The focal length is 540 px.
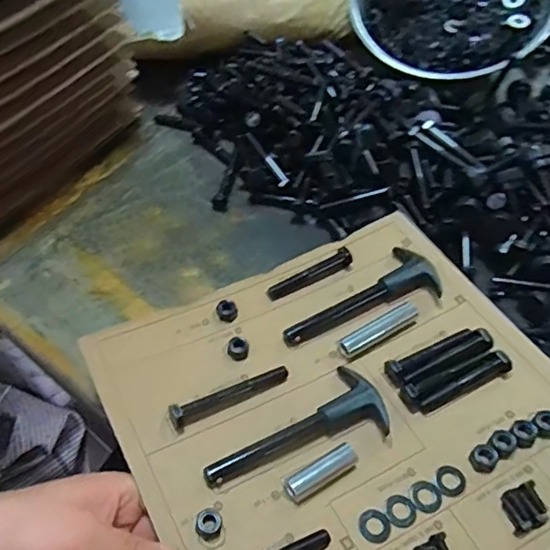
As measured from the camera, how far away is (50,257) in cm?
51.9

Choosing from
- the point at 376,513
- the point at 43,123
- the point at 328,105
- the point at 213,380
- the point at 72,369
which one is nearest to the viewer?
the point at 376,513

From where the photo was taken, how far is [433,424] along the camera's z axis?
38.2cm

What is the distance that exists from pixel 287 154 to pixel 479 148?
0.184m

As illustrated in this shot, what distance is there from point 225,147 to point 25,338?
0.288 meters

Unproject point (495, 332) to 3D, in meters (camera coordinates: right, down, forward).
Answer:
(0.166, 0.045, 0.427)

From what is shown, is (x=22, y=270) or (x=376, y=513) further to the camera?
(x=22, y=270)

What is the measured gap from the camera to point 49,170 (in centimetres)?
54.9

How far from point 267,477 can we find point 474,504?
133mm

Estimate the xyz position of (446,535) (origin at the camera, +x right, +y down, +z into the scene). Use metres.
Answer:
(0.106, 0.162, 0.337)

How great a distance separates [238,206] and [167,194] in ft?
0.250

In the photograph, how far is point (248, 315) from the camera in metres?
0.429

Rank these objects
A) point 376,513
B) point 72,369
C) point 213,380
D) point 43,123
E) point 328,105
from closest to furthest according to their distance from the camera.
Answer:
point 376,513, point 213,380, point 72,369, point 43,123, point 328,105

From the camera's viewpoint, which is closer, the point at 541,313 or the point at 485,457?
the point at 485,457

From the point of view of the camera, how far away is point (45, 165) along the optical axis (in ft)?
1.777

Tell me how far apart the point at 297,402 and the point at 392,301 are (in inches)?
4.54

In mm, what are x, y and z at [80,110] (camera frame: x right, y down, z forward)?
(-196, -164, 538)

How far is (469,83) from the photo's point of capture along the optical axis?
0.609 metres

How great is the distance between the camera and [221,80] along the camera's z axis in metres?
0.625

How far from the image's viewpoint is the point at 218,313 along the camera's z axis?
0.423 m

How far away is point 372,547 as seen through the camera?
0.332 m

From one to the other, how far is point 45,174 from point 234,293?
0.260 m

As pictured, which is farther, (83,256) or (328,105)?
(328,105)
